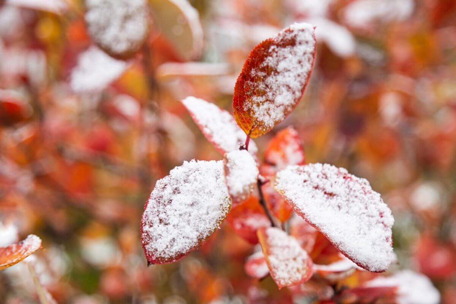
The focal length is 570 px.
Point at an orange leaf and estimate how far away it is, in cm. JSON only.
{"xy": [274, 79], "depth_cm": 19.0}
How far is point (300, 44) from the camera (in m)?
0.19
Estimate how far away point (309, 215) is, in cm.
17.8
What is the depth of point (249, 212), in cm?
22.3
